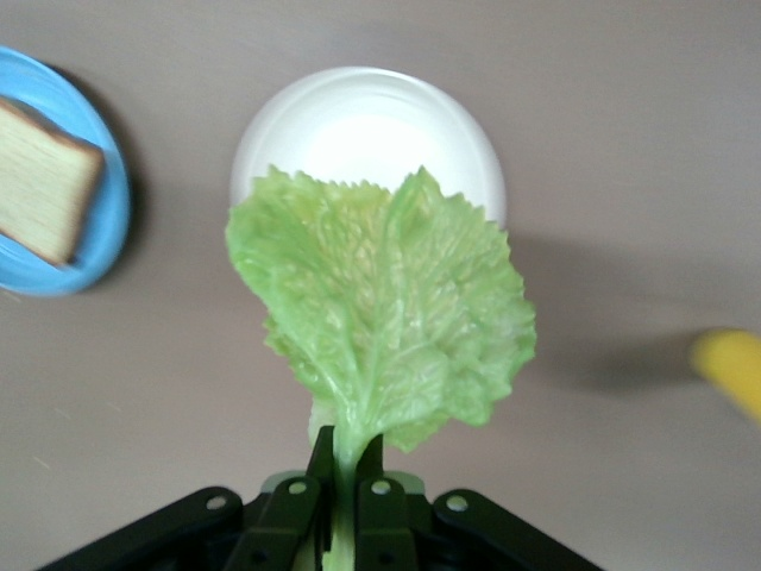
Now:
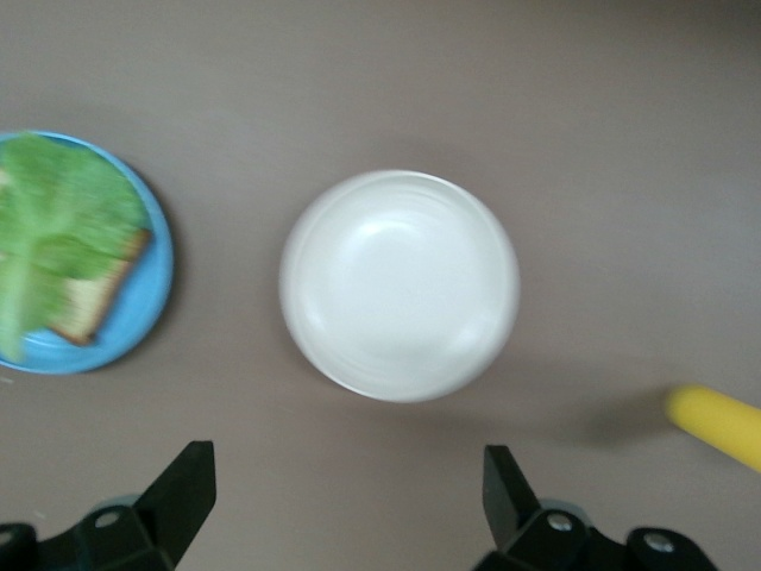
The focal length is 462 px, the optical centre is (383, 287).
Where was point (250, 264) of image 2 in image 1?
[203, 181]
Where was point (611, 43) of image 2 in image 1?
out of view
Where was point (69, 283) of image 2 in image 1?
[31, 208]
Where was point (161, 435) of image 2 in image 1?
[148, 348]
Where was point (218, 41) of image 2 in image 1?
out of view
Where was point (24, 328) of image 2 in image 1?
out of view
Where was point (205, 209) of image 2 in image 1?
[152, 123]
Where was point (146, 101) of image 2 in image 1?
out of view
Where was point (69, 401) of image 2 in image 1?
[68, 315]
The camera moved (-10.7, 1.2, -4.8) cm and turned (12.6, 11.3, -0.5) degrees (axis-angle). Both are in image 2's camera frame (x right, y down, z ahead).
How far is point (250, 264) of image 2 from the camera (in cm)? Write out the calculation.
Same point in image 1: (203, 181)
Lens distortion: small
Corrected for the turn = (203, 181) rotated by (-12.6, -11.3, 0.5) degrees = (95, 277)
Disparity in x = 95 - 250 = -155 px
Pixels from centre = 95 - 383 = -288 px
Depth = (focal length * move right - pixels from centre * move ahead) / disparity = (462 * (-10.7) - (-288) * (-4.8)) / (-155) = (-4943.4 - 1382.4) / (-155) = -6325.8 / (-155) = 40.8 cm
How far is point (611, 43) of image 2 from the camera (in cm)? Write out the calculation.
Same point in image 1: out of view, so can't triangulate
Depth: about 41.1 cm
